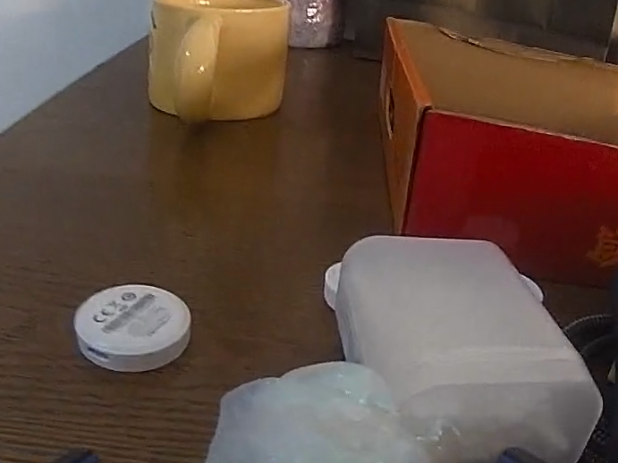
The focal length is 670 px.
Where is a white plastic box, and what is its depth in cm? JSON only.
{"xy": [470, 355], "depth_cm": 17.8}
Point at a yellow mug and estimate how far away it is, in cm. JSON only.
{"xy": [216, 44], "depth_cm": 37.3}
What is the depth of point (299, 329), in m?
0.250
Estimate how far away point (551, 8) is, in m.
0.582
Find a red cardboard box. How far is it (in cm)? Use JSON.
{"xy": [579, 164], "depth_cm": 25.9}
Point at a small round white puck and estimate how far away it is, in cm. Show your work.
Location: (127, 326)
Edge pixels: (74, 328), (190, 328)
Apparent size = 190 − 74 = 116 px
Actual size ≈ 4.0 cm
Depth = focal length × actual size / apparent size = 670 × 4.0 / 116 = 23.1 cm
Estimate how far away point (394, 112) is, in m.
0.351
